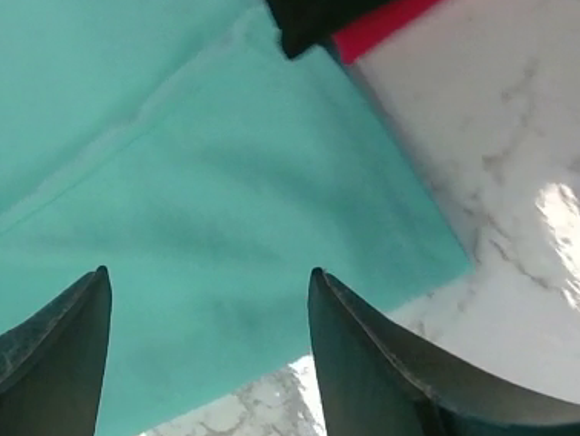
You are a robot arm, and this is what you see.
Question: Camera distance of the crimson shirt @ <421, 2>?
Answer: Roughly 20.5 cm.

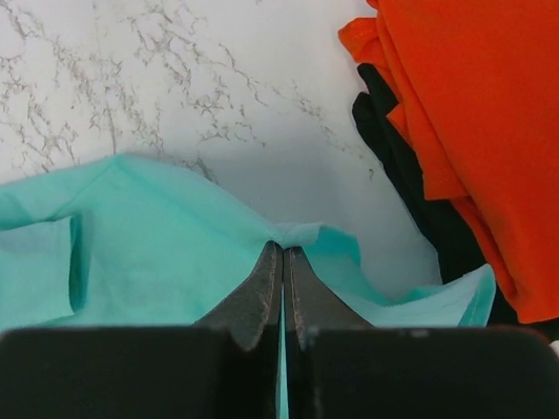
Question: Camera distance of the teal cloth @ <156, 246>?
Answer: Roughly 33.1 cm.

